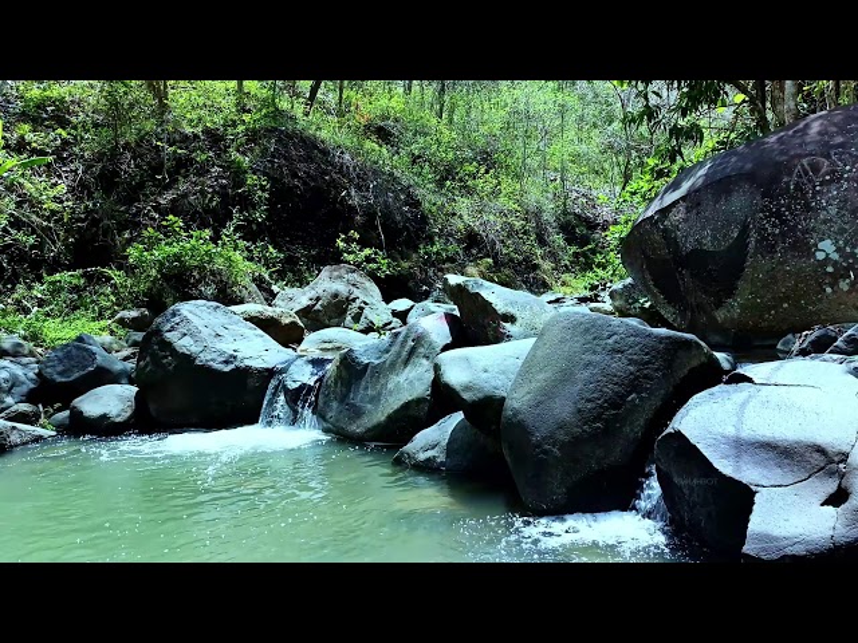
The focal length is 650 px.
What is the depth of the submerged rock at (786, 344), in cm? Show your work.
Edge pixels: (793, 333), (781, 358)
Physical size ≈ 22.5 cm
Size in pixels = √((793 - 781)² + (358 - 333)²) = 28 px
Distance = focal length · physical size / size in pixels = 650 · 22.5 / 28 = 522.3 cm
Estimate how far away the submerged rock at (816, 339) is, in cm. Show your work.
Edge pixels: (789, 355), (840, 330)
Physical size ≈ 41.2 cm
Size in pixels = √((840 - 789)² + (355 - 330)²) = 57 px
Distance = focal length · physical size / size in pixels = 650 · 41.2 / 57 = 469.8 cm
